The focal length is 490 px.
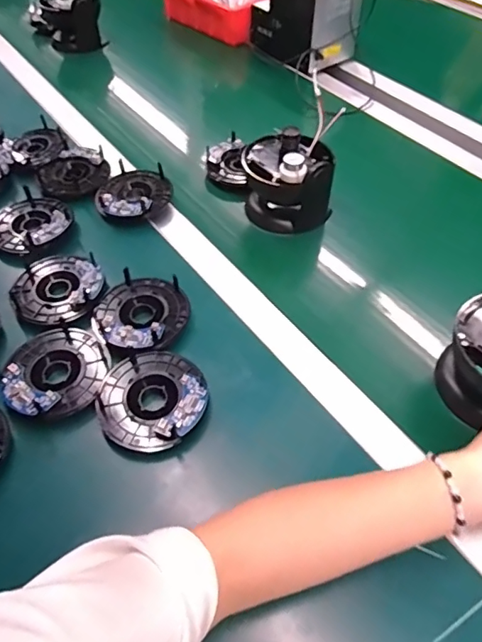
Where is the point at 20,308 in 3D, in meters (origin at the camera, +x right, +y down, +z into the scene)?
(-0.244, -0.014, 0.543)

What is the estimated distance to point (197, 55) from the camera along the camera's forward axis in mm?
1076

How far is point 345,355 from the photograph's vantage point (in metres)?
0.725

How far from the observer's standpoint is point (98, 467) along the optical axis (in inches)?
17.86

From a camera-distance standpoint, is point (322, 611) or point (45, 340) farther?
point (45, 340)

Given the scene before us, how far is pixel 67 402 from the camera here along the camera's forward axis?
0.468m

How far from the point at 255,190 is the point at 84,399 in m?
0.360

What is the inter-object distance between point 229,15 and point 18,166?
586mm

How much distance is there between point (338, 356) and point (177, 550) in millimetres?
476

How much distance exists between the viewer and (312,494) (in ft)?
1.158

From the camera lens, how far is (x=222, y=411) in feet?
1.608

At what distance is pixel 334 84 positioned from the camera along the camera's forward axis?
98.5 cm

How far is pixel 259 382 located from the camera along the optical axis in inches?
19.73

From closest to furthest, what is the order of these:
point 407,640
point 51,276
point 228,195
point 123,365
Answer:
point 407,640 < point 123,365 < point 51,276 < point 228,195

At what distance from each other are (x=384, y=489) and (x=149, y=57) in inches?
41.41

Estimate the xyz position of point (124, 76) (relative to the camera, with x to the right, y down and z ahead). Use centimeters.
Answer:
(-25.7, -54.2, 106.8)

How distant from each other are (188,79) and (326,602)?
1.083 metres

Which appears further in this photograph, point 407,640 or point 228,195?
point 228,195

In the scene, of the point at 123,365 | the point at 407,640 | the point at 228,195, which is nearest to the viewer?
the point at 407,640

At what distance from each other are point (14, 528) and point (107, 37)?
3.113 feet

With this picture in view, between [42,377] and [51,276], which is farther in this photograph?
[51,276]

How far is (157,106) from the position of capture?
1170mm

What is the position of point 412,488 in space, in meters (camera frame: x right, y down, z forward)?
(0.123, 0.120, 0.355)
